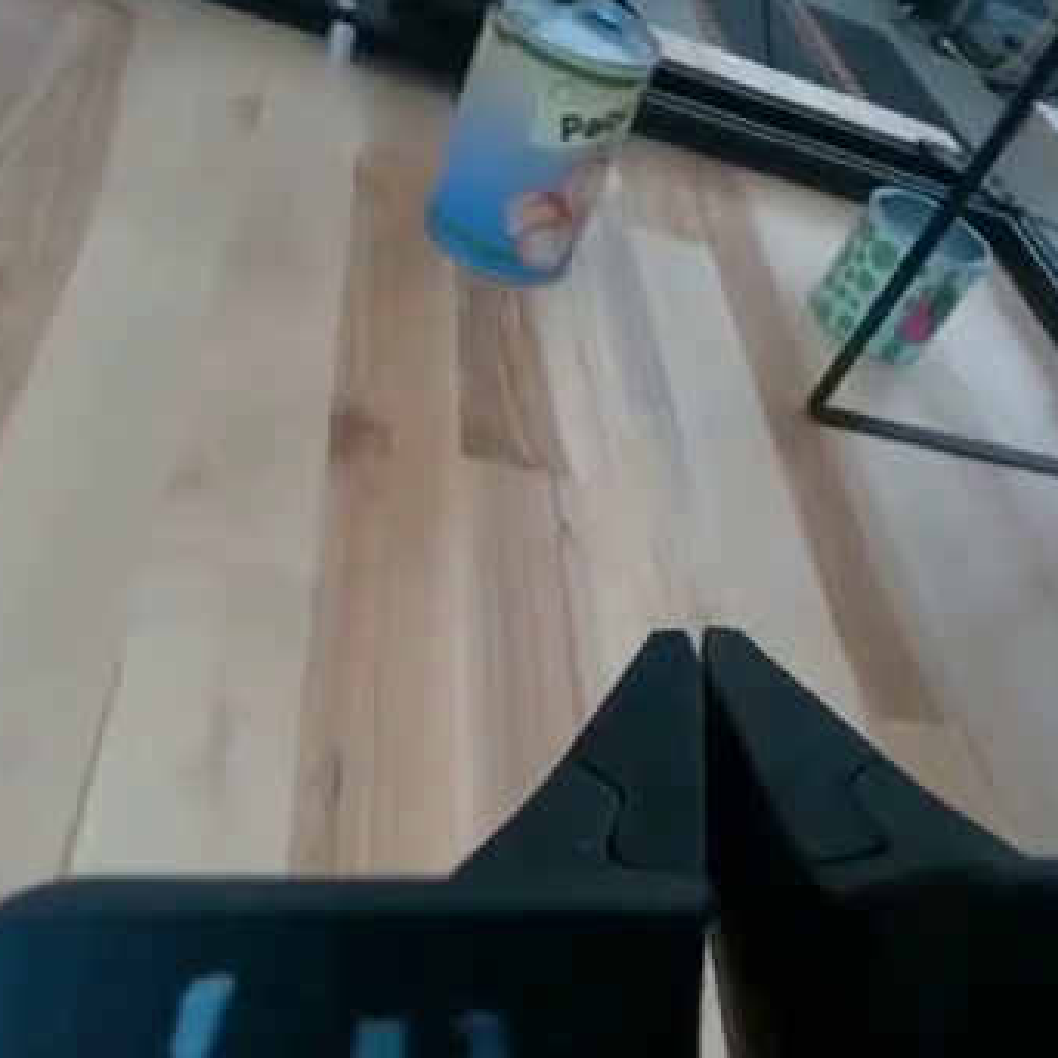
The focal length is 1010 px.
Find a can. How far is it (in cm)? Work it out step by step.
Pixel: (567, 54)
Endpoints: (461, 100), (606, 162)
Apparent size = sqrt((606 - 461)^2 + (162 - 100)^2) = 158 px
Real size: about 5.9 cm
Depth = focal length * real size / apparent size = 1010 * 5.9 / 158 = 37.7 cm
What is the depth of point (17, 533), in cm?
25.3
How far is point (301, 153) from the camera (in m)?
0.423
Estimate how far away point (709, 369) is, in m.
0.422
